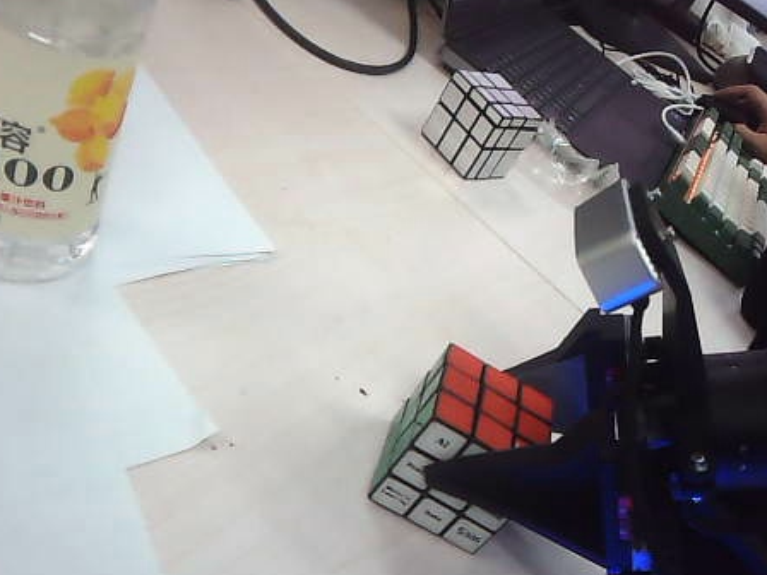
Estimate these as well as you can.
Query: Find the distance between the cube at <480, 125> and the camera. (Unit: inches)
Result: Estimated at 23 in.
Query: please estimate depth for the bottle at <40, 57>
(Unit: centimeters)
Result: Estimated at 26 cm.
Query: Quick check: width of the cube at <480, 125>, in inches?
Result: Looks like 3 in.
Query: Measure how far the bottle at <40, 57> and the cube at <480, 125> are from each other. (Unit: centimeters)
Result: That's roughly 38 cm.
